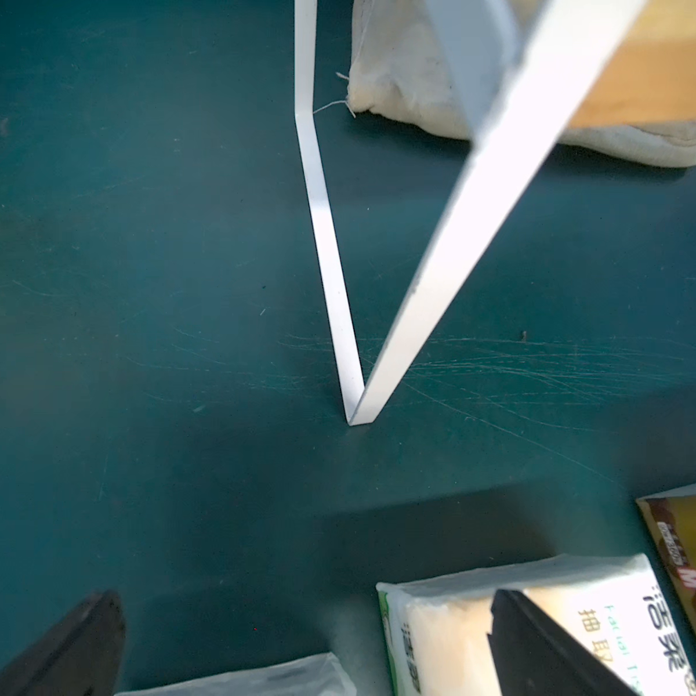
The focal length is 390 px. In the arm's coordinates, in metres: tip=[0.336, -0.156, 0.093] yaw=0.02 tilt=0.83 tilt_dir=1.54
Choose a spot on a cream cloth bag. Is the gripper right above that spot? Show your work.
Cream cloth bag: pixel (406, 79)
Going straight down, the gripper lands at: (299, 558)
Error right in the image ≈ 0.065 m
Error up in the image ≈ 0.252 m
Image right, in the arm's axes = (cos(yaw), sin(yaw)) = (cos(0.02), sin(0.02)) = (1.000, 0.020)
Image up, in the arm's axes = (-sin(yaw), cos(yaw)) = (-0.020, 1.000)
Move = error right × image right + error up × image up = 0.065 × (1.000, 0.020) + 0.252 × (-0.020, 1.000) = (0.060, 0.253) m
Goal = tip + move = (0.336, -0.156) + (0.060, 0.253) = (0.396, 0.097) m
Distance to move = √(0.060² + 0.253²) = 0.260 m
Lined up (within 0.02 m)? 0.260 ≥ 0.02, so no
